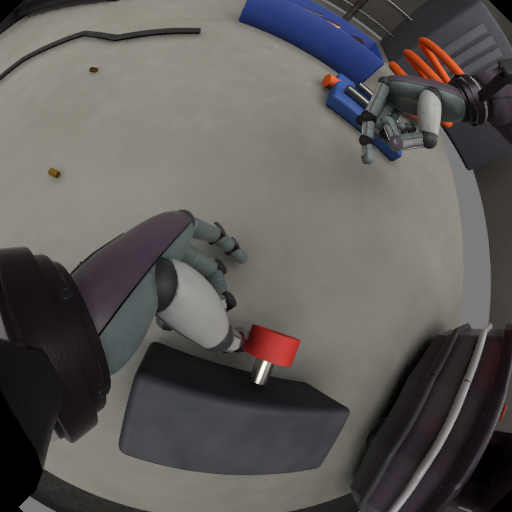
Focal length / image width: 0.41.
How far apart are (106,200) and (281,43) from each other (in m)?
0.60

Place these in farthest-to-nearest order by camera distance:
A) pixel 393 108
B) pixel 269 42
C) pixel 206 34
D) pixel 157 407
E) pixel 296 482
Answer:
pixel 269 42 > pixel 206 34 > pixel 296 482 > pixel 393 108 > pixel 157 407

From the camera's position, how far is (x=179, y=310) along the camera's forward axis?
0.265 feet

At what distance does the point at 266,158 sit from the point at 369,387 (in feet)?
1.40

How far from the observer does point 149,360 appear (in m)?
0.13

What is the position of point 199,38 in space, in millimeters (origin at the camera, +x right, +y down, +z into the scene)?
(-126, -486, 269)

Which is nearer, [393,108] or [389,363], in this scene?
[393,108]

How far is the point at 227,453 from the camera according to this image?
0.11m

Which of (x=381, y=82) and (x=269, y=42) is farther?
(x=269, y=42)

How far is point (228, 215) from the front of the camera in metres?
0.24

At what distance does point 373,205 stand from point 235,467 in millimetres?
434

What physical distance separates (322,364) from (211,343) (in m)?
0.23

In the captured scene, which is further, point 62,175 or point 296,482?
point 296,482

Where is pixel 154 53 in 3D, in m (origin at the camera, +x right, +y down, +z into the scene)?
(-0.196, -0.391, 0.230)

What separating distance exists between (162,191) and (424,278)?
56.8cm

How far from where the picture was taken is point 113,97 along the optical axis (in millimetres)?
200

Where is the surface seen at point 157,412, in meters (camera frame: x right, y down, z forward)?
(-0.068, 0.108, 0.104)

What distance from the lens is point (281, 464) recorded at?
0.12 m

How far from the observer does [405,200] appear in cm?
40.1

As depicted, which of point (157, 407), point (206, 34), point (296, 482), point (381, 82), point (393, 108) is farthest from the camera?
point (206, 34)

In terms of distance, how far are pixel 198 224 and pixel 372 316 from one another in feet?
1.04

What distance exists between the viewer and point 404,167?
0.43 m

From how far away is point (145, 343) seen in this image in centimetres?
18.9
